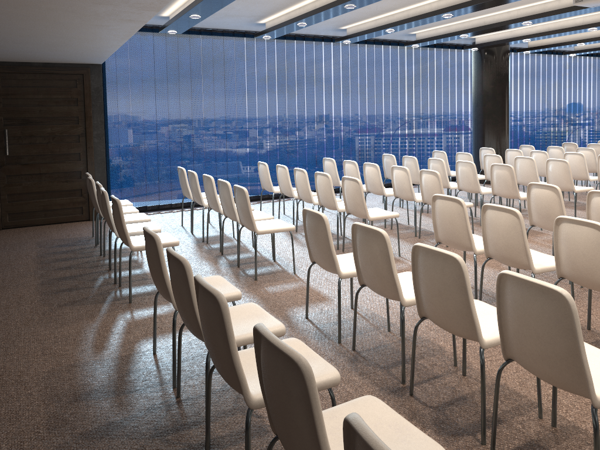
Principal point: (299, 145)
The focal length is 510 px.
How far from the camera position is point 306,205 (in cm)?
905

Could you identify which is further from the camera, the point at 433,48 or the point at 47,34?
the point at 433,48

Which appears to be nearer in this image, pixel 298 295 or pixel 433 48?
pixel 298 295

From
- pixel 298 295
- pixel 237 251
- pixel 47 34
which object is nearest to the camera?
pixel 298 295

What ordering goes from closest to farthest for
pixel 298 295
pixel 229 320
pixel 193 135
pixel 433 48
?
1. pixel 229 320
2. pixel 298 295
3. pixel 193 135
4. pixel 433 48

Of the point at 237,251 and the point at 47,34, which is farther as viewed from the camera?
the point at 237,251

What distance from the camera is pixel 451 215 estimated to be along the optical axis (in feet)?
13.6

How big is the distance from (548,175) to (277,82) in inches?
192

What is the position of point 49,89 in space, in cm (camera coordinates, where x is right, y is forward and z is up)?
(-378, 776, 84)

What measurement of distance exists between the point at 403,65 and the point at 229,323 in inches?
383

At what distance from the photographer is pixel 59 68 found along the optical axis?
7782mm

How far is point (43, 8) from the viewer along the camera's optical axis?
4062 mm

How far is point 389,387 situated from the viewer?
2945 mm

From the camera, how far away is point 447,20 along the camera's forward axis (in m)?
8.72

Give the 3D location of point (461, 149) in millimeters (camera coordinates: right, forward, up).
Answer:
(3744, 11909, -93)

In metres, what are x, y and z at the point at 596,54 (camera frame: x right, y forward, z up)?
(8.11, 14.04, 2.49)

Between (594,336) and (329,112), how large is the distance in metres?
7.11

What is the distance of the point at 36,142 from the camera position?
773 cm

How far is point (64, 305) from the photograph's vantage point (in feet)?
14.4

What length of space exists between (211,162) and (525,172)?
519 cm

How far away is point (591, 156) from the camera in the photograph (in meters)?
9.31

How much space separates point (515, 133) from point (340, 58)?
5.30 m

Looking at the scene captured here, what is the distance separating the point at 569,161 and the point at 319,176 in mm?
4766
